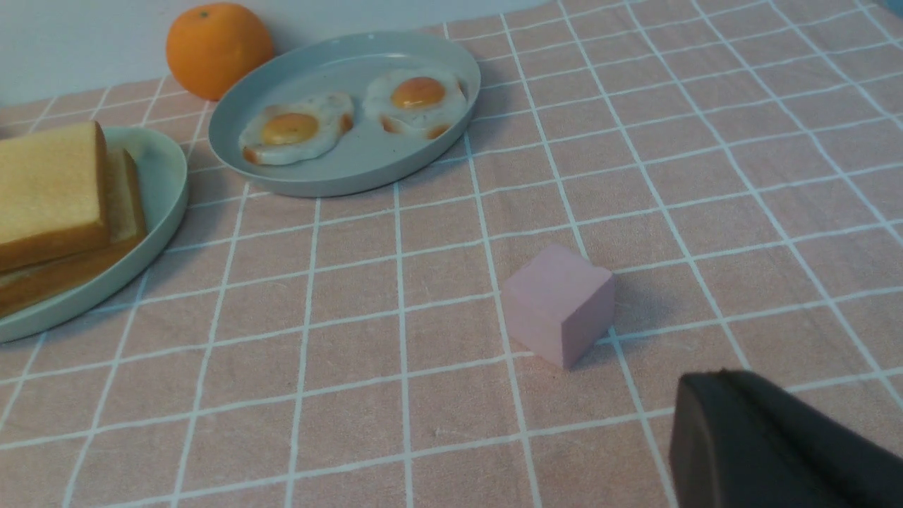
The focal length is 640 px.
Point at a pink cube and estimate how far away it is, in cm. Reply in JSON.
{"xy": [556, 302], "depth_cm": 25.8}
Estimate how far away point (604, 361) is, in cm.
27.7
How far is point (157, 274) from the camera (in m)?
0.36
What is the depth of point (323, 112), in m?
0.45
